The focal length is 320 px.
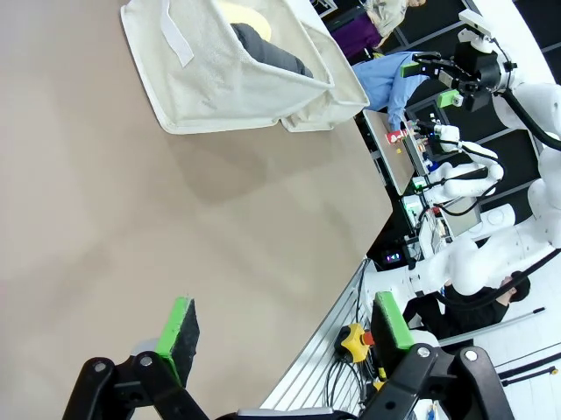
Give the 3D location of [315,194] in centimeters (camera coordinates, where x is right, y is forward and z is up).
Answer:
(6.8, 61.3, 4.0)

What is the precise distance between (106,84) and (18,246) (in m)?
0.203

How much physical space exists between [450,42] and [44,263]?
4.800 m

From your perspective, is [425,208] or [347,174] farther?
[425,208]

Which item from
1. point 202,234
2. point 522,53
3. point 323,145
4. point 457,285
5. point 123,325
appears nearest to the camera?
point 123,325

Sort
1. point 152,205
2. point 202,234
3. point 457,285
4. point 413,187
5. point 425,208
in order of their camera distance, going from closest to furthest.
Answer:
1. point 152,205
2. point 202,234
3. point 457,285
4. point 425,208
5. point 413,187

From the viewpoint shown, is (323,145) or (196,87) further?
(323,145)

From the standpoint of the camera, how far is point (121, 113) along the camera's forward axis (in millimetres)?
301

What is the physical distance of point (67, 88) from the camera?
0.250 metres

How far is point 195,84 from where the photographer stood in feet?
1.030

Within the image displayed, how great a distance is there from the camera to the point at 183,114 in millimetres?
336

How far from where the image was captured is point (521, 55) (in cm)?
288.1

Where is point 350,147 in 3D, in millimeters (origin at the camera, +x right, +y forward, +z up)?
(210, 923, 204)

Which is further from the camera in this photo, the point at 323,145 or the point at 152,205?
the point at 323,145

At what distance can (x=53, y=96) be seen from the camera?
0.768 feet

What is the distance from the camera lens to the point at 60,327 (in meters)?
0.187

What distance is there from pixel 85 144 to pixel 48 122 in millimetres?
44

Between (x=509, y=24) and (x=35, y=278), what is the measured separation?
4.849 meters

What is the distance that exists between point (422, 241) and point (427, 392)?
2170mm

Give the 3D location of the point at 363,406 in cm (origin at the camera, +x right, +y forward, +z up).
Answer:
(23.2, 75.3, -53.4)

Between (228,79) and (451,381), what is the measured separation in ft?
1.025

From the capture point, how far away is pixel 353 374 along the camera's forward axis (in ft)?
2.534

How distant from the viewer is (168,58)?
0.315 m
